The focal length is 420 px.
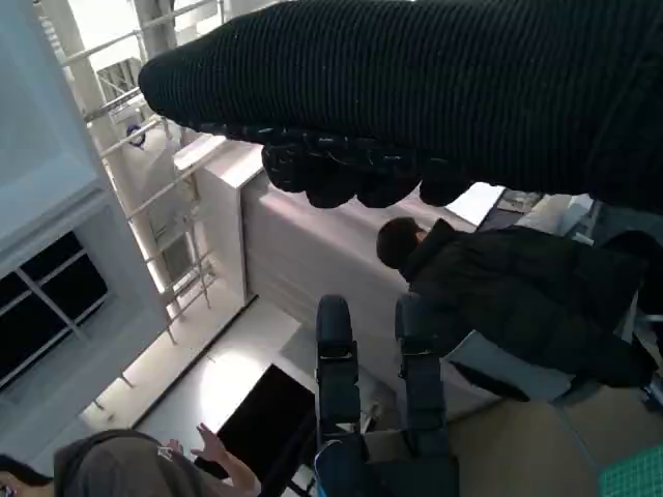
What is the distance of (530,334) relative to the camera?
855 millimetres

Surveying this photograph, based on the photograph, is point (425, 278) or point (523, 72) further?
point (425, 278)

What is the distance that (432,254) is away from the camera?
107.3 cm

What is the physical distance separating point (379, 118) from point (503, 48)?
0.071 ft

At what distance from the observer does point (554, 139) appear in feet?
0.204

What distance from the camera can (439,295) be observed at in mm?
958

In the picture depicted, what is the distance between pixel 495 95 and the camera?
0.064 meters

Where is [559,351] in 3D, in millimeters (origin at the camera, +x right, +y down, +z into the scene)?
(464, 211, 837)

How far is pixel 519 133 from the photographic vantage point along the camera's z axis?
6.4 centimetres

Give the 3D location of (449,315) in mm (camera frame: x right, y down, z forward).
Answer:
(272, 156, 955)

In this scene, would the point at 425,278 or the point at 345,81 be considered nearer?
the point at 345,81

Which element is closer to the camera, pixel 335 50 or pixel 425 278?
pixel 335 50

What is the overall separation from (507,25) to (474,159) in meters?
0.020

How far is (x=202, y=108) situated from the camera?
0.086 meters

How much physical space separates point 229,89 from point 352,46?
0.026m

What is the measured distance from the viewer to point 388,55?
69 millimetres

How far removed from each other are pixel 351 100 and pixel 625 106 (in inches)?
1.58

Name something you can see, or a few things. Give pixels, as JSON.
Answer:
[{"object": "person", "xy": [497, 300]}]
